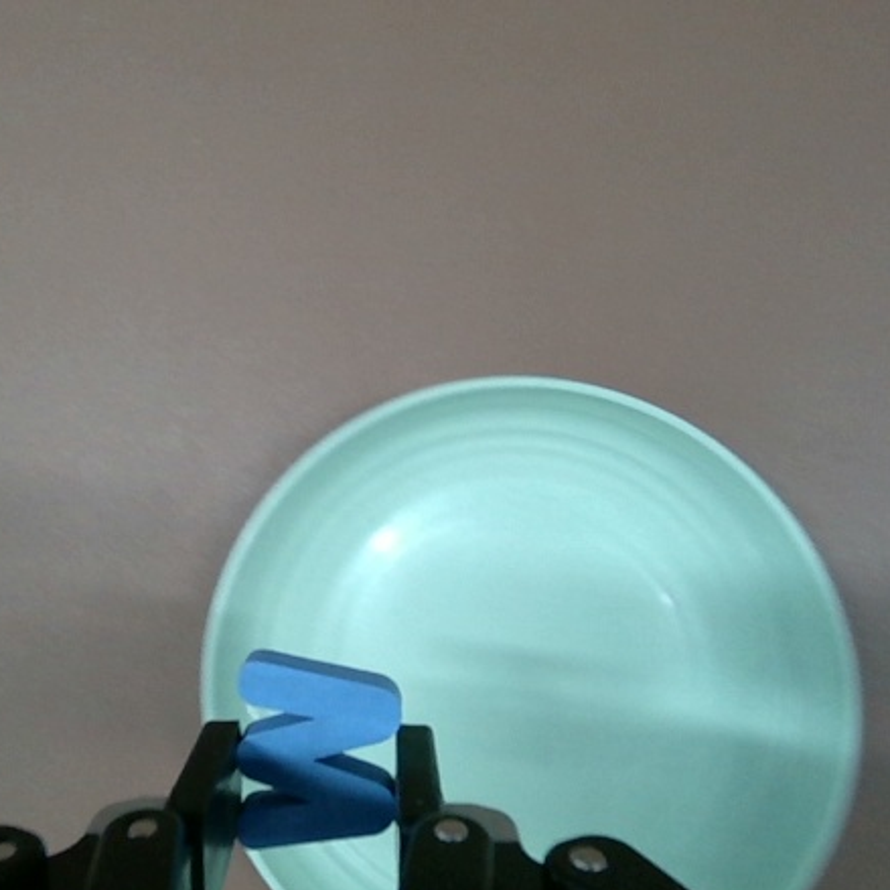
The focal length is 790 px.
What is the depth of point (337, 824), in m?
0.145
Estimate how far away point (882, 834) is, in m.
0.250
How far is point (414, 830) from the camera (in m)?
0.118
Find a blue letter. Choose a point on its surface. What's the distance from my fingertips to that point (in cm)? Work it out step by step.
Where the fingertips would meet: pixel (315, 792), depth: about 16.4 cm
Blue letter: pixel (315, 751), depth: about 14.4 cm
Forward = object depth - fingertip depth = 14.4 - 16.4 = -2.0 cm
Right of the fingertips: about 0.1 cm
Down from the fingertips: about -1.5 cm
Straight-line distance = sqrt(forward^2 + right^2 + down^2) = sqrt((-2.0)^2 + 0.1^2 + (-1.5)^2) = 2.5 cm
